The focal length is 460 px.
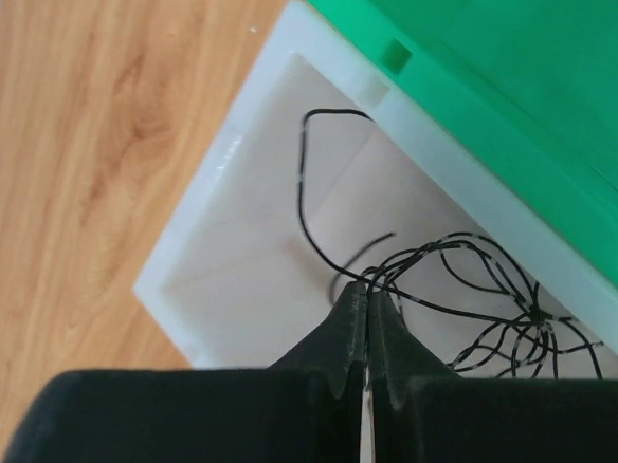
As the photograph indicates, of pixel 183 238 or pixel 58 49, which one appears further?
pixel 58 49

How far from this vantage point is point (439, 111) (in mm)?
104

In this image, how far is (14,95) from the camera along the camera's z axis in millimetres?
348

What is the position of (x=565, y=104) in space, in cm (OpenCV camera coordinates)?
(9.1, -4.5, 15.1)

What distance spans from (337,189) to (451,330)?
80 mm

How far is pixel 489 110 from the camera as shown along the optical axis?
0.10 m

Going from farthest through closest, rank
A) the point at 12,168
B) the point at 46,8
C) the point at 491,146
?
1. the point at 12,168
2. the point at 46,8
3. the point at 491,146

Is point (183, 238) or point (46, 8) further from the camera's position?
point (46, 8)

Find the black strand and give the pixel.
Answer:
[302,184]

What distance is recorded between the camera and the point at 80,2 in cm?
29.2

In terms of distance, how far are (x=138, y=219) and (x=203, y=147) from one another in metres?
0.07

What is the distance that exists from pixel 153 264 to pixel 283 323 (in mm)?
53

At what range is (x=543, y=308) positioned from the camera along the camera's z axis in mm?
165

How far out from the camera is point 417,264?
19.2cm

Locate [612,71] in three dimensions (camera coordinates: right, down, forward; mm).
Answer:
(102, -55, 142)

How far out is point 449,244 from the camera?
17.9 centimetres

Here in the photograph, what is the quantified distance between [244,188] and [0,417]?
0.44m

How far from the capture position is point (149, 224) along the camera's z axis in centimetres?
29.2
